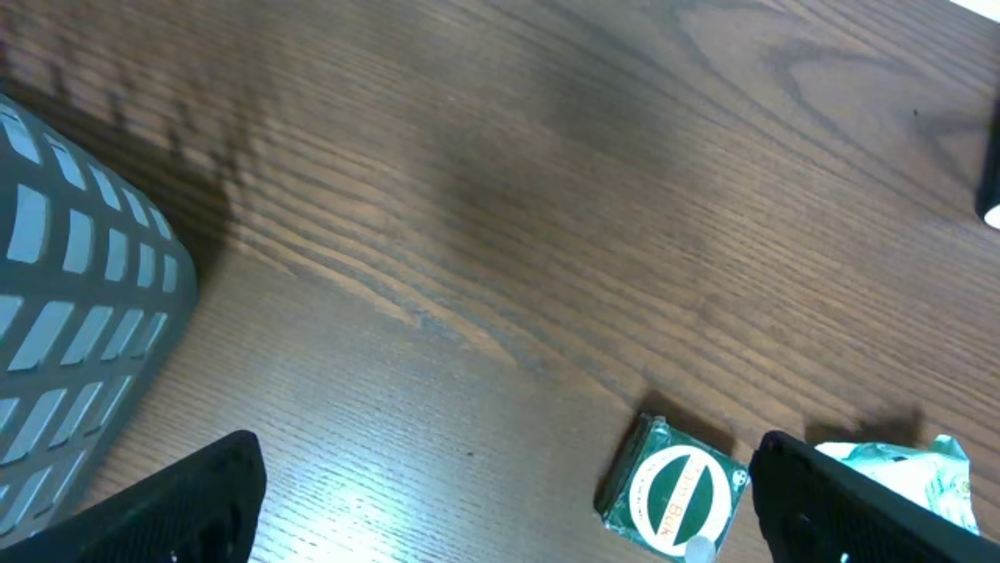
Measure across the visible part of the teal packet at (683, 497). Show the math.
Real size ≈ 6.7 cm
Edges: (615, 463), (732, 522)
Size in pixels = sqrt((732 - 615)^2 + (522 - 463)^2) = 131 px
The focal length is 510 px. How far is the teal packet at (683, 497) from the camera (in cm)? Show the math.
Distance = focal length * real size / size in pixels = 510 * 6.7 / 131 = 26.1 cm
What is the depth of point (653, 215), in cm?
31.6
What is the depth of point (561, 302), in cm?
30.2
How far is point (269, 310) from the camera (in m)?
0.285
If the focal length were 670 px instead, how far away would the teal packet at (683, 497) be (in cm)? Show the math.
Distance = focal length * real size / size in pixels = 670 * 6.7 / 131 = 34.3 cm
